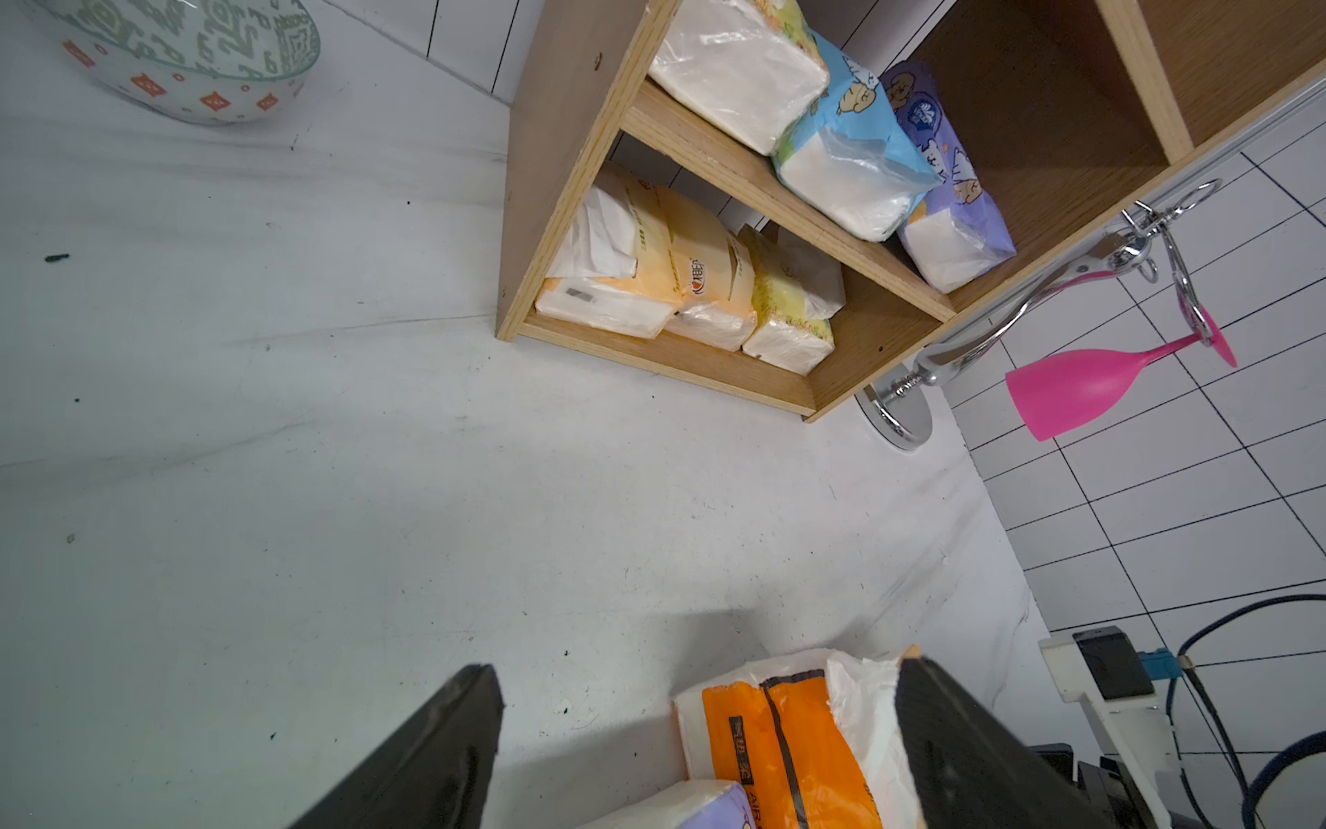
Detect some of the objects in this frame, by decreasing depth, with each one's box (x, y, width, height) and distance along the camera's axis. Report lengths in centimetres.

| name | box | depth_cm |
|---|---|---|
| metal cup holder stand | [856, 179, 366, 273] | 58.4 |
| wooden shelf | [807, 267, 135, 154] | 43.2 |
| yellow tissue pack | [738, 225, 96, 150] | 42.6 |
| wooden shelf | [520, 312, 296, 104] | 42.6 |
| yellow tissue pack | [657, 188, 99, 163] | 37.3 |
| wooden shelf | [914, 0, 255, 314] | 33.4 |
| yellow tissue pack | [535, 164, 149, 175] | 32.9 |
| blue tissue pack | [773, 32, 168, 209] | 25.8 |
| wooden shelf | [497, 0, 183, 341] | 24.0 |
| yellow tissue pack | [650, 0, 180, 155] | 22.9 |
| wooden shelf | [622, 80, 332, 241] | 21.6 |

